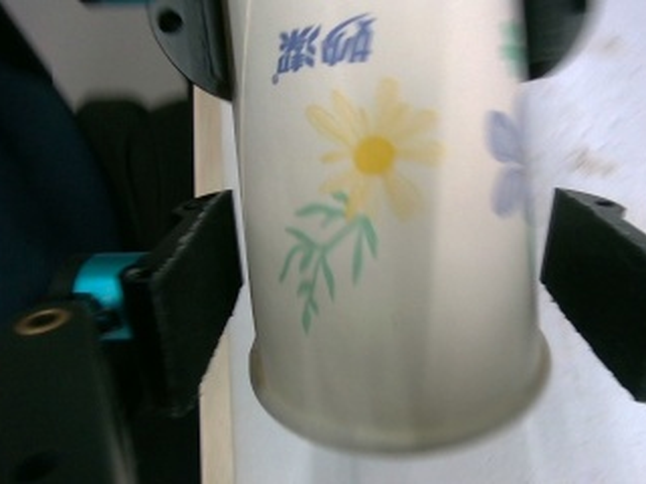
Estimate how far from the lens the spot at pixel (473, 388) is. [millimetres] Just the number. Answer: 82
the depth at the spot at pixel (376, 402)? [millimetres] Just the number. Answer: 83
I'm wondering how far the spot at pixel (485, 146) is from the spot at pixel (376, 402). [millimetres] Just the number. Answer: 52
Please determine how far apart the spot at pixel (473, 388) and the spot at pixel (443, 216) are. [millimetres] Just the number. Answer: 34
